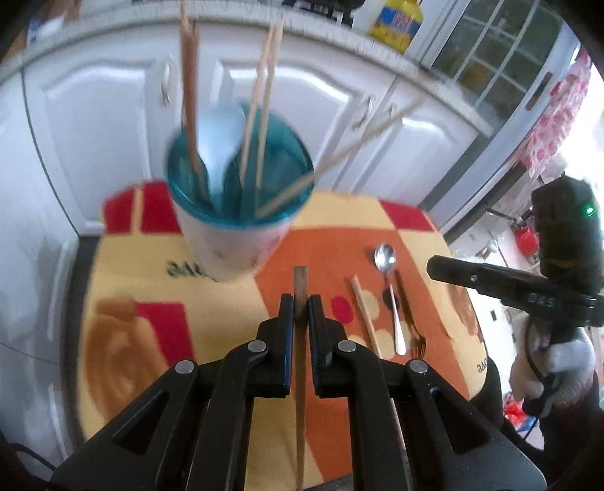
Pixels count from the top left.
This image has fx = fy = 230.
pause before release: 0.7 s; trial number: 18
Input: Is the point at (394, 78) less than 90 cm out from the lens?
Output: yes
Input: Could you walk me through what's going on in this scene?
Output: A dark two-fingered gripper is holding a thin brown stick over a small table with a colourful patterned cover. A cup holding several utensils stands on the table, with more utensils lying beside it. White cabinets are behind, and a gloved hand holds a black device on the right.
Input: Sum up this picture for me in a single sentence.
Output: A robotic gripper holds a thin stick above a table with a cup of utensils in a kitchen with white cabinets.
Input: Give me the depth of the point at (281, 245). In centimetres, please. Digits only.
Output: 29.0
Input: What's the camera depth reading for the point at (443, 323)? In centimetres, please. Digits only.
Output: 30.5
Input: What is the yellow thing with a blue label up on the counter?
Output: It looks like a plastic bottle, though only its lower part is in view.
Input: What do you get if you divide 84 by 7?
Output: Dividing 84 by 7 gives 12.
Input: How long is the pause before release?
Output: 0.7 seconds
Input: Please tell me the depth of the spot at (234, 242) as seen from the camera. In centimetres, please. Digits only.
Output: 16.2
